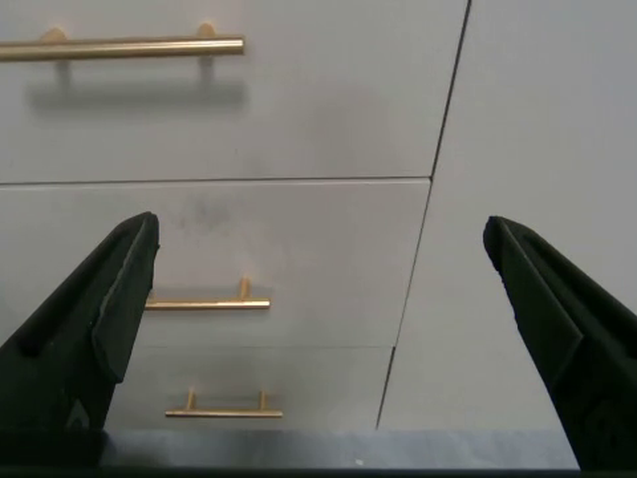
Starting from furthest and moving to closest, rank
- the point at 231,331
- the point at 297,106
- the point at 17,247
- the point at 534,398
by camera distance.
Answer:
the point at 534,398
the point at 231,331
the point at 17,247
the point at 297,106

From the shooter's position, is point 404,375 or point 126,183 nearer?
point 126,183

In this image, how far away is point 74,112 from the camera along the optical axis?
0.270 m

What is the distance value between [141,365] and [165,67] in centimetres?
39.2

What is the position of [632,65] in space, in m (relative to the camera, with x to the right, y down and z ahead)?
(0.186, -0.103, 0.265)

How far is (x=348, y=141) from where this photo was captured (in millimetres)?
295

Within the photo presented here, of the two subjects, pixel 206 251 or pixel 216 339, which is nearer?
pixel 206 251

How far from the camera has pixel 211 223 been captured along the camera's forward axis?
13.60 inches

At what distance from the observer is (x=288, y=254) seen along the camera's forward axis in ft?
1.226

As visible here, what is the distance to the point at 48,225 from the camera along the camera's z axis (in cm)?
33.8

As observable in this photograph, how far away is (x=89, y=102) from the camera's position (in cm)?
26.6

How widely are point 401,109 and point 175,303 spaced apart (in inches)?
10.30

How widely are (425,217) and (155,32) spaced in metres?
0.231

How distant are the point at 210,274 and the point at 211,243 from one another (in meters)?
0.040

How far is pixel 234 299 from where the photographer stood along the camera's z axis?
40.0 cm

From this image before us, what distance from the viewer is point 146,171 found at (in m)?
0.305

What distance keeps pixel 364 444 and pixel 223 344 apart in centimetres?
36.2

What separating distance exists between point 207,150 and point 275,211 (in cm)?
7.3

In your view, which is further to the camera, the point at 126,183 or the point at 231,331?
the point at 231,331

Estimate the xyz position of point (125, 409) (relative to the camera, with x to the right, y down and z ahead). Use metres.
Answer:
(-0.288, 0.255, 0.626)

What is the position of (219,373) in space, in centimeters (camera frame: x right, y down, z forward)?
(-12.3, 16.8, 53.2)

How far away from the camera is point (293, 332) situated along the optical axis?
0.466 meters

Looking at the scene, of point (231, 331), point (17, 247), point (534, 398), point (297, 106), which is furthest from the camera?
point (534, 398)
